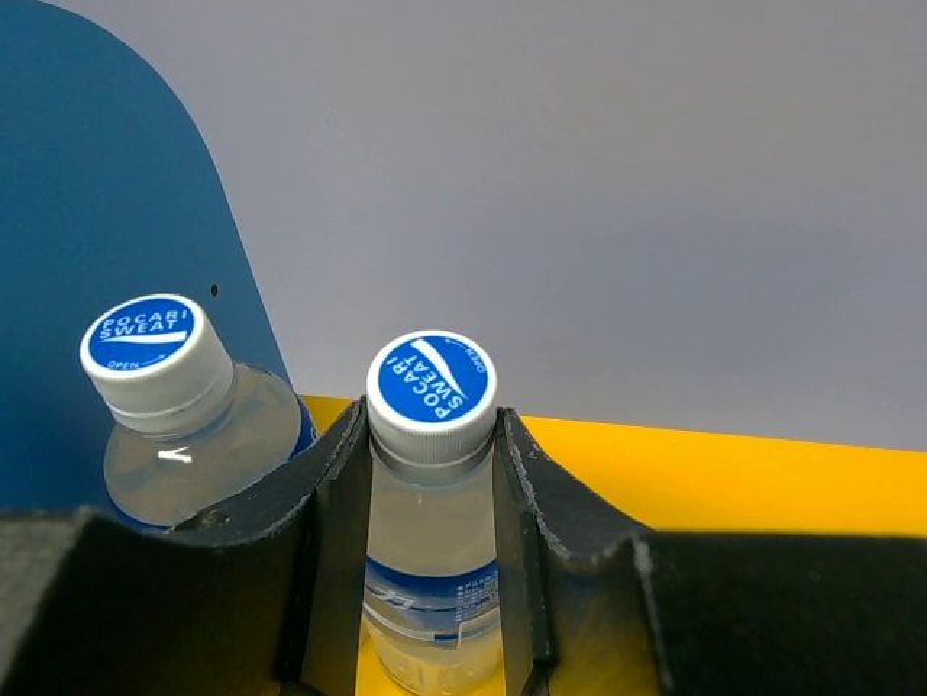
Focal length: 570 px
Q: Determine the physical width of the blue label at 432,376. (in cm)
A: 2.4 centimeters.
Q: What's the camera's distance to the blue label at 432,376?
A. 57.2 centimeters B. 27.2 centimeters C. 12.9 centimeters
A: C
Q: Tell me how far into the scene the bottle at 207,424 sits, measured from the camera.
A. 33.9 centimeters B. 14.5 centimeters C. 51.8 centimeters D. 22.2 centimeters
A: B
